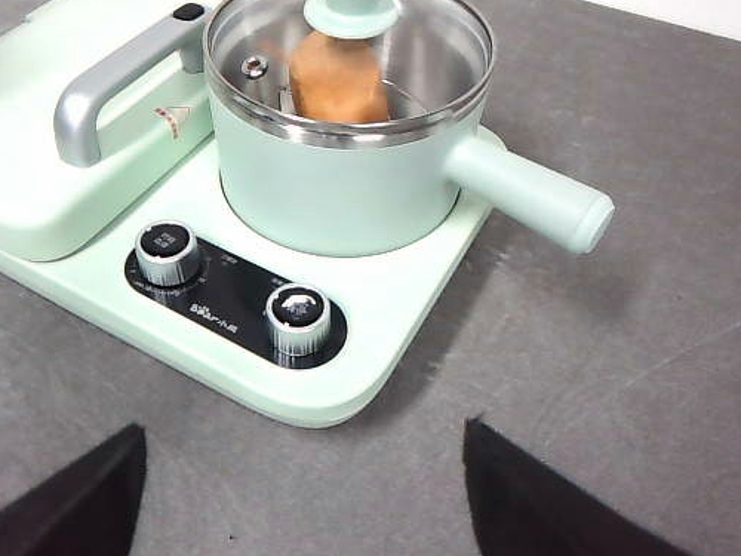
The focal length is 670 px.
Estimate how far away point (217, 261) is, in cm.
37.6
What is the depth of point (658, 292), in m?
0.436
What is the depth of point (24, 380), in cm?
39.2
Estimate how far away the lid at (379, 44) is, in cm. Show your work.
Real span ≈ 15.0 cm
Edges: (221, 99), (476, 11)
Span in the image = √((476 − 221)² + (99 − 11)²) = 270 px
Distance = focal length × real span ÷ span in the image = 670 × 15.0 ÷ 270 = 37.2 cm
